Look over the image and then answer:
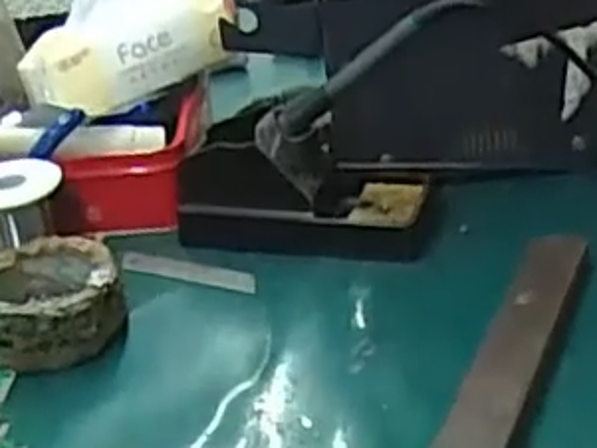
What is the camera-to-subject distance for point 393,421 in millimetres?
531

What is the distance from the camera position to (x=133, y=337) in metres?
0.614

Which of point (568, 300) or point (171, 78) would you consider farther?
point (171, 78)

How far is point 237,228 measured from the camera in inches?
26.57

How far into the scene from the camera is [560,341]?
559mm

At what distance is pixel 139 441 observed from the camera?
20.93 inches

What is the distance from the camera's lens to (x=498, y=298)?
62.6 cm

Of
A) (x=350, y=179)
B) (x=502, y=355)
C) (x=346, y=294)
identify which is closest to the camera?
(x=502, y=355)

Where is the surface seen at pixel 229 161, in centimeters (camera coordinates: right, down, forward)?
(-4.2, -3.8, 66.9)

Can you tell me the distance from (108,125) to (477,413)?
1.088 ft

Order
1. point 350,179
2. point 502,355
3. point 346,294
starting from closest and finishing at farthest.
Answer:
point 502,355, point 346,294, point 350,179

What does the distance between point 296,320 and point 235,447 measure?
0.360 feet

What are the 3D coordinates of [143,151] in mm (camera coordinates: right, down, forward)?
(-98, -46, 697)

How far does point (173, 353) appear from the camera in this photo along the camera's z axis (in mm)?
597

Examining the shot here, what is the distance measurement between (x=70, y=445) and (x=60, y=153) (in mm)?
228

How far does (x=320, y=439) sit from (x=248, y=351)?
84 mm

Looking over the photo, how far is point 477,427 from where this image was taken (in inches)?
19.47

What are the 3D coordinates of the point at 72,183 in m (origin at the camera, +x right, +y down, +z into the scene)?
(-0.143, -0.026, 0.690)

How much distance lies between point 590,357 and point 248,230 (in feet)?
0.707

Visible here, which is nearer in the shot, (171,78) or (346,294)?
(346,294)

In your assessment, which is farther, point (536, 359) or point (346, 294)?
point (346, 294)

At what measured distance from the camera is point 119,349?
60.1cm

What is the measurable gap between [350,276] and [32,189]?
0.195 metres
